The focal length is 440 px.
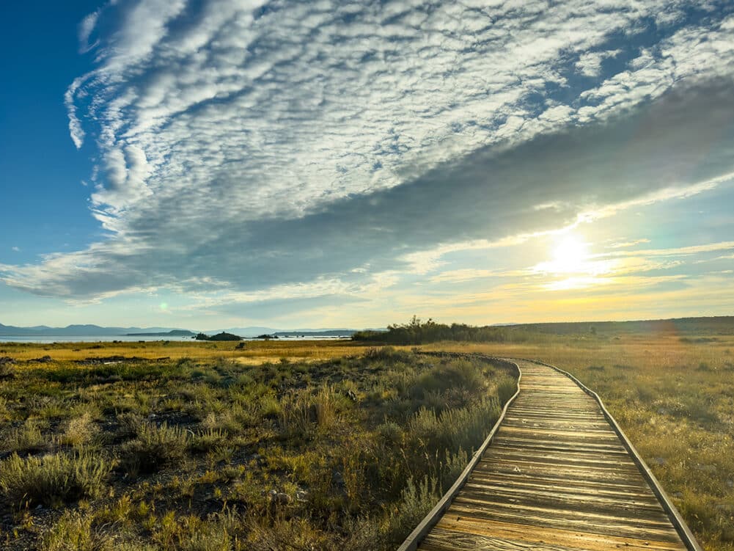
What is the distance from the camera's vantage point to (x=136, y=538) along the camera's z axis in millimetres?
6518

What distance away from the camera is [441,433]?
11488 mm

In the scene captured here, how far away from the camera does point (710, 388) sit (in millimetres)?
19148

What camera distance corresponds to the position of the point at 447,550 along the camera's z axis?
187 inches

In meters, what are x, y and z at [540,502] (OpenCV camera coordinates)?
(2.42, 3.19, 6.14)

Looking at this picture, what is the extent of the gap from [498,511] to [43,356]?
184 ft

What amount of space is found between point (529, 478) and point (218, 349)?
66.0 metres

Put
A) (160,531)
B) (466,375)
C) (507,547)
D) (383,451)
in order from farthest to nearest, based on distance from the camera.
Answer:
1. (466,375)
2. (383,451)
3. (160,531)
4. (507,547)

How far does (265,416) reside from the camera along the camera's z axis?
53.6 feet

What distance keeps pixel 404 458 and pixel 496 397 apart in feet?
24.0

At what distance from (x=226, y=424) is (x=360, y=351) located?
43431 mm

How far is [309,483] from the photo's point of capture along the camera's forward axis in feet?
31.4

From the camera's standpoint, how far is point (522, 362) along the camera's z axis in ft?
99.7

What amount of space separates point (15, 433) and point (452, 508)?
12349mm

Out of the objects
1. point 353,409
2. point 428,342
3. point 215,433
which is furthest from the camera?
point 428,342

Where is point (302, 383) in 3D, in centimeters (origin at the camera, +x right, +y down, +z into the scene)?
(-373, 629, 2554)

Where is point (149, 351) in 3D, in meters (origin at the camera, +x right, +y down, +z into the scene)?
(-30.33, 10.74, 61.58)

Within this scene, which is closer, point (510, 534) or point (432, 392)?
point (510, 534)

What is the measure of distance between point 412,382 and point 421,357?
17.8m

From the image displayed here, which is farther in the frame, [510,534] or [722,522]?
[722,522]

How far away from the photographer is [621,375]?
23.4 metres

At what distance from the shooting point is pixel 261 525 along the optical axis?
7023mm
